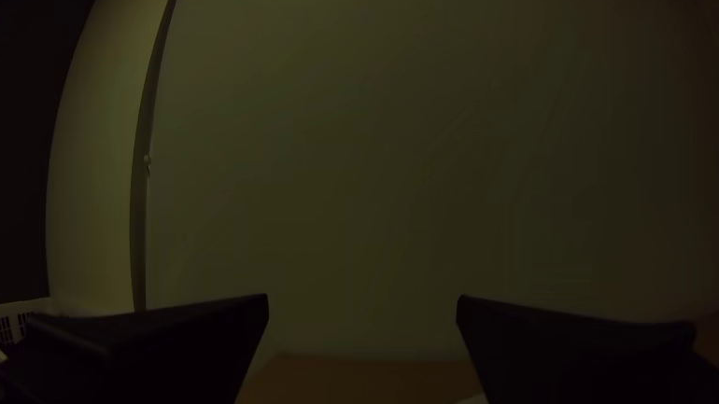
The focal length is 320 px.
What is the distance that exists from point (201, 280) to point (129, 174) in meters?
0.340

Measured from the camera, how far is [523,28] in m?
0.569

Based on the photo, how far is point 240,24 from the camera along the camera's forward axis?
2.077 feet

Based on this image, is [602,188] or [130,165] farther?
[130,165]

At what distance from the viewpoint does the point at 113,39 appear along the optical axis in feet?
2.255

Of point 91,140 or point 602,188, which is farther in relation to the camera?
point 91,140

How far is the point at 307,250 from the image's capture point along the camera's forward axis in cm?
59.2

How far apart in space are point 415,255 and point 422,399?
0.265 m

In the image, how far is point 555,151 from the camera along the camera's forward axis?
0.551 m

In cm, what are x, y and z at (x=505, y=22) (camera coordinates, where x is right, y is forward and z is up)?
(31.5, 57.3, 39.7)

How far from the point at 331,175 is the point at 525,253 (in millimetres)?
393

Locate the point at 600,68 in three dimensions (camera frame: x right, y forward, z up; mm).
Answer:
(555, 545, 321)

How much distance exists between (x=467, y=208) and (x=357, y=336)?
12.40 inches

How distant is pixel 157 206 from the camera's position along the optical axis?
0.639 m

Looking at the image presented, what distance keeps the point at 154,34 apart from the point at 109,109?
0.788 ft

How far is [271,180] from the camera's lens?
0.607m

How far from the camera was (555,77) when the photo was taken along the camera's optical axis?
0.557 meters

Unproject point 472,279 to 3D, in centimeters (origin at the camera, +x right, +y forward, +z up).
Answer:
(20.8, 55.6, -14.1)

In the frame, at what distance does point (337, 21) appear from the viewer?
609 millimetres

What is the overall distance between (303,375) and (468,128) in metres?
0.522
